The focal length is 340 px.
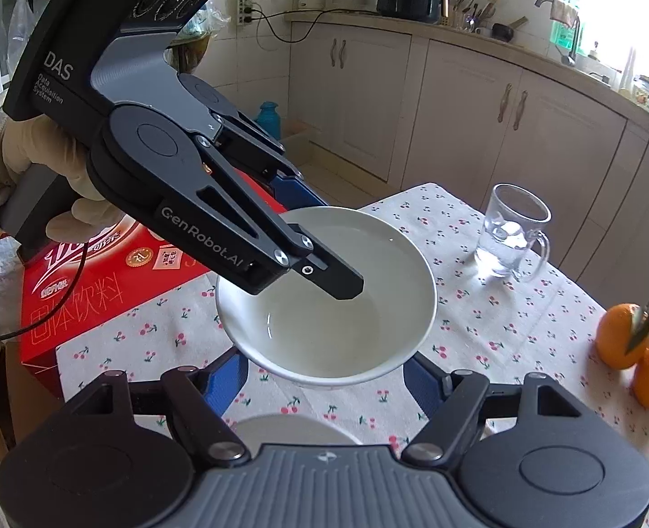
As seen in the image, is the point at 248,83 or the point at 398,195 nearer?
the point at 398,195

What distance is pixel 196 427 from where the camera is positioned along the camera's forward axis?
6.3 centimetres

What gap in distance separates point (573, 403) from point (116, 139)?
0.454ft

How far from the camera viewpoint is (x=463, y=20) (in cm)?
105.1

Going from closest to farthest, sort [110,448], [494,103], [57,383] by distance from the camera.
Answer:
[110,448] < [57,383] < [494,103]

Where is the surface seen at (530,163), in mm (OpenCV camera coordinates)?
(674, -335, 925)

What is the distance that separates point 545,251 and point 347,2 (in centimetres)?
152.8

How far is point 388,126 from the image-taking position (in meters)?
1.335

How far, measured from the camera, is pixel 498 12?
1.053 meters

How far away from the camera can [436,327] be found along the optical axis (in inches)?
12.84

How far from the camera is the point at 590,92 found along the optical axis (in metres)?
0.637

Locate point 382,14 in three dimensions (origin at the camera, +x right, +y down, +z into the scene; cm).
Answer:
(22.9, -101.3, 107.9)

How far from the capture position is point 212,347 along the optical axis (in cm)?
28.8

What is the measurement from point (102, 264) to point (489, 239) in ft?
1.642

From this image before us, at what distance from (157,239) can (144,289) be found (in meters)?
0.100

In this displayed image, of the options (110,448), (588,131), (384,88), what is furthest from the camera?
(384,88)

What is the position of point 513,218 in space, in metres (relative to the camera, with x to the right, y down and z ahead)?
(0.212, -0.053, 0.334)

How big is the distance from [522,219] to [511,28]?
1.372m

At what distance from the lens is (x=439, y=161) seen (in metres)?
1.215

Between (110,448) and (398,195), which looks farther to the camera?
(398,195)

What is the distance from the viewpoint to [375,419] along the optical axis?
251 mm

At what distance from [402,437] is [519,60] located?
1070 millimetres

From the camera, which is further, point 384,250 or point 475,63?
point 475,63
